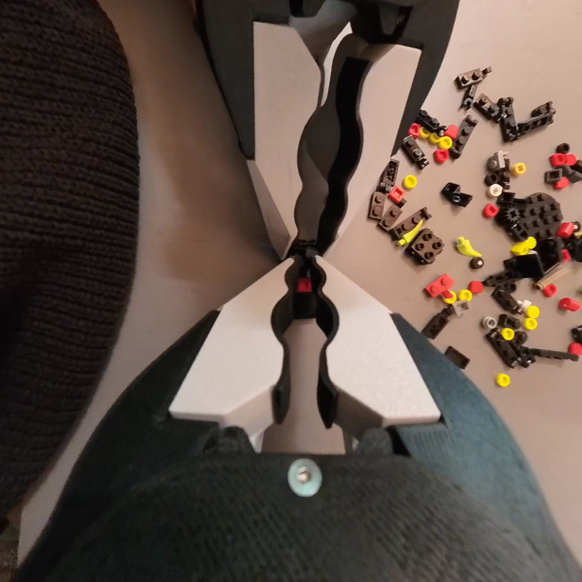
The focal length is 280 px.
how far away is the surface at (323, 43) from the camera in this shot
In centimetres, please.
About 11.6cm
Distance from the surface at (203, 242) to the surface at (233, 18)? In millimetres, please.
About 105mm
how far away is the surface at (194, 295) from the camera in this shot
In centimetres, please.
About 16.6cm
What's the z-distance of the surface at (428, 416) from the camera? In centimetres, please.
About 6.3cm
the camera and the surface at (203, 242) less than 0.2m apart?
Yes
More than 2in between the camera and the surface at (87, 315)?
Yes
